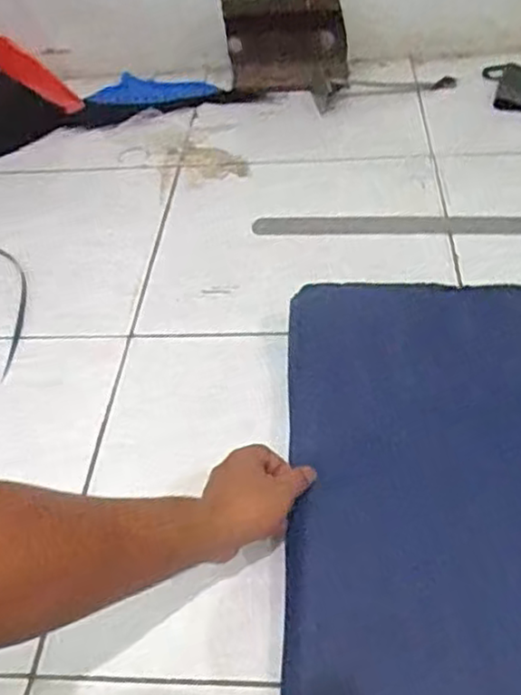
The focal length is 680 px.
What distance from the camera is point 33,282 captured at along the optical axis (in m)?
0.948

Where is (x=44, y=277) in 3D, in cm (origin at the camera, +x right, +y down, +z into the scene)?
(-29.7, -9.5, 95.0)

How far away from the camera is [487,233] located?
3.014 feet

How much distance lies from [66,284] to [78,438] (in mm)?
282

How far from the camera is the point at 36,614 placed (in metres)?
0.383

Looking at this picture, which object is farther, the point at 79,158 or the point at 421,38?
the point at 421,38

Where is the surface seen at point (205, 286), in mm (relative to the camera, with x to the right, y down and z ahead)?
(-72, -79, 904)

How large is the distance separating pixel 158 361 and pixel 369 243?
331 millimetres

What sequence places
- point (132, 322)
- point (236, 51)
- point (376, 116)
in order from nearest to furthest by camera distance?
point (132, 322)
point (376, 116)
point (236, 51)

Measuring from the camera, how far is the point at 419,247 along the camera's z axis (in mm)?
903

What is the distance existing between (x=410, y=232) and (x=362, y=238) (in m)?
0.065

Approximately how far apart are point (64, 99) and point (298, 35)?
1.498ft

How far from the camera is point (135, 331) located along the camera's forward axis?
2.769 ft

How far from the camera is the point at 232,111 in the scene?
4.174ft

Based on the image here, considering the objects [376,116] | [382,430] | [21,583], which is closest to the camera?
[21,583]

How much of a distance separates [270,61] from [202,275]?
653mm

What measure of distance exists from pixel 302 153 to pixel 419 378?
1.948 feet

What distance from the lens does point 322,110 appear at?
1224 millimetres

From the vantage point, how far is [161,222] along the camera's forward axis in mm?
1030

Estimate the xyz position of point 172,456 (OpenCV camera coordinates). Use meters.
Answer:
(-0.092, 0.114, 0.714)

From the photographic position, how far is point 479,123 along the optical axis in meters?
1.145

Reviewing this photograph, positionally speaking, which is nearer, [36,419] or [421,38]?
[36,419]

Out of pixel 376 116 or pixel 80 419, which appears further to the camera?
pixel 376 116
